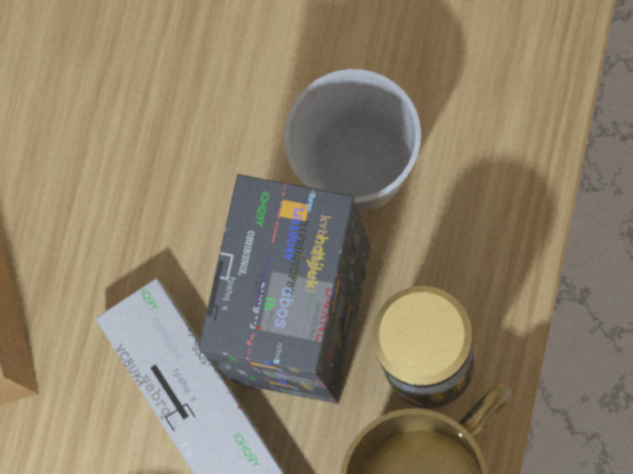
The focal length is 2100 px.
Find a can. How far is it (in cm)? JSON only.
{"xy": [424, 346], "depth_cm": 111.1}
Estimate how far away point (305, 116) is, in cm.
121.2
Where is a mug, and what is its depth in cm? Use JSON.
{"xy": [425, 440], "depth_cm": 123.2}
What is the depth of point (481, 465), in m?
1.13
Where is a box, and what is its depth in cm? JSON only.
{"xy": [287, 288], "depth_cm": 109.6}
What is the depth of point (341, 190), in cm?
126.3
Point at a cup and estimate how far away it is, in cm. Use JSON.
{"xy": [353, 136], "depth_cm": 126.8}
